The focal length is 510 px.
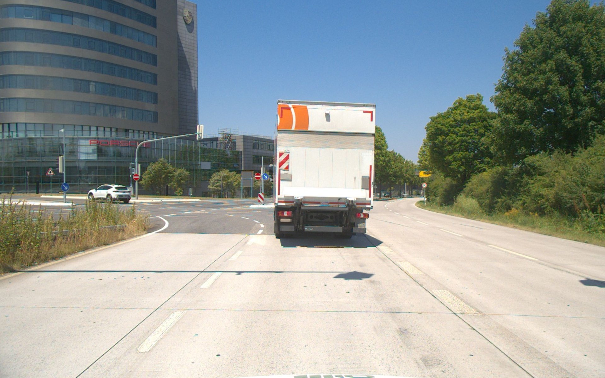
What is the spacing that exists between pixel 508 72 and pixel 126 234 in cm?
2723

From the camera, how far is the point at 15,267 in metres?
9.02

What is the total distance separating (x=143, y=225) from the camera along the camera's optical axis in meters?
16.7

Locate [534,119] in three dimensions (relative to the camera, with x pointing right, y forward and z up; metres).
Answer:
(14.43, 32.36, 4.02)

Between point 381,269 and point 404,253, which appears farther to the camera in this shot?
point 404,253

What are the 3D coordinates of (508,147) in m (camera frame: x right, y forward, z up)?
(13.23, 33.57, 2.39)

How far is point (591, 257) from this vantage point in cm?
1277

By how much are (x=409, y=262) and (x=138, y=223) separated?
31.7ft

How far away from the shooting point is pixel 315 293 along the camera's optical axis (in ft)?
24.8

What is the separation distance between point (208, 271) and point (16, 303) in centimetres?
338

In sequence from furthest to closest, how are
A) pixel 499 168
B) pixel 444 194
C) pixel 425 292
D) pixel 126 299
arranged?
pixel 444 194, pixel 499 168, pixel 425 292, pixel 126 299

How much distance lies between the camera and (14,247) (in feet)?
31.1

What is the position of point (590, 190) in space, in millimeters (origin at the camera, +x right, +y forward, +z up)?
(12355, 22168, -173)

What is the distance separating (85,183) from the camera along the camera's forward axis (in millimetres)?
76396

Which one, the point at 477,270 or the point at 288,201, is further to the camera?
the point at 288,201

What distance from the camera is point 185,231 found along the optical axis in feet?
56.6

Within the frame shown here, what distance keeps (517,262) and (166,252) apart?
800 cm

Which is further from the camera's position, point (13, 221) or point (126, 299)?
point (13, 221)

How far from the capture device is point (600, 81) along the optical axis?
97.1 feet

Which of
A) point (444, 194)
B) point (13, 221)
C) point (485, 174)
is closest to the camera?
point (13, 221)

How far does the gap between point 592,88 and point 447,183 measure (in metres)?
27.9

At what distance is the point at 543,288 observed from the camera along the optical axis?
8.31m

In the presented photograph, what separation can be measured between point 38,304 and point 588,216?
21.1m
